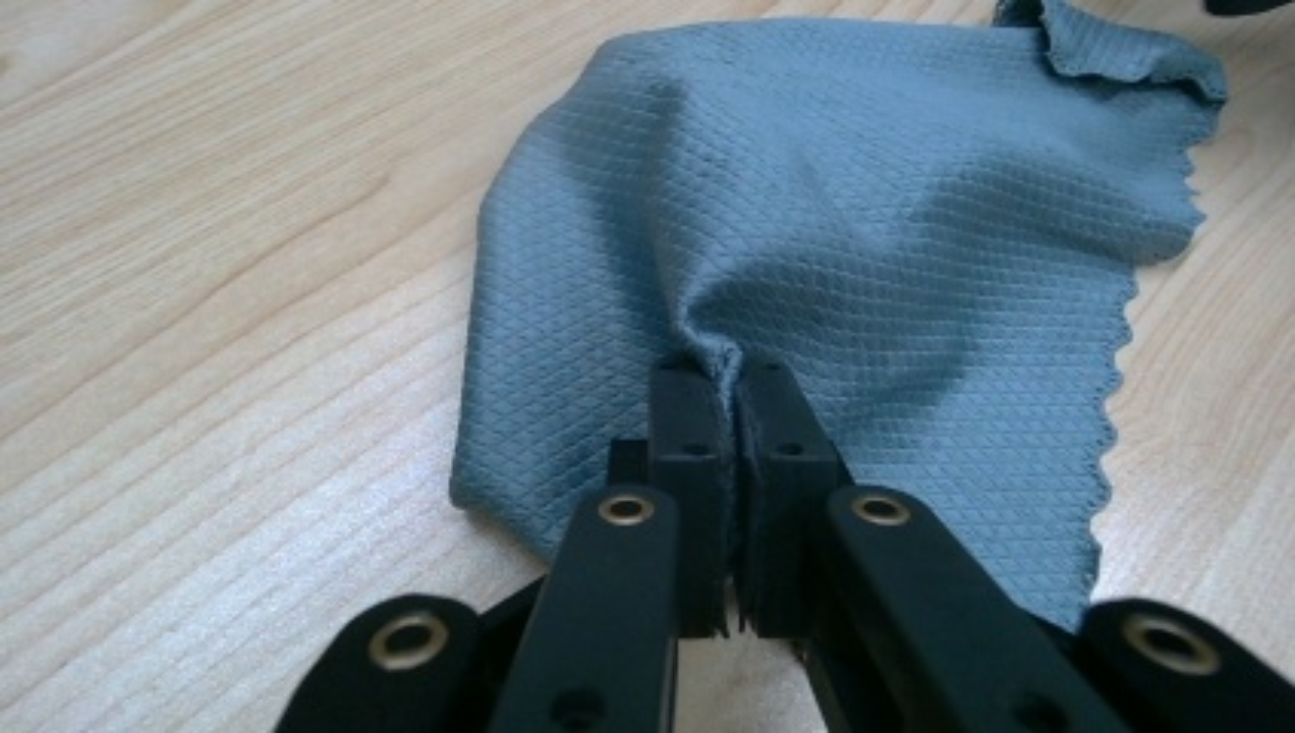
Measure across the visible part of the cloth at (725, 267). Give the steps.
Actual size ≈ 13.4 cm
Endpoints: (481, 235), (1125, 321)
Size in pixels = sqrt((1125 - 481)^2 + (321 - 235)^2) = 650 px
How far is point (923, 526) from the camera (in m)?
0.068
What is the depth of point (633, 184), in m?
0.123
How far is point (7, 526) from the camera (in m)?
0.113
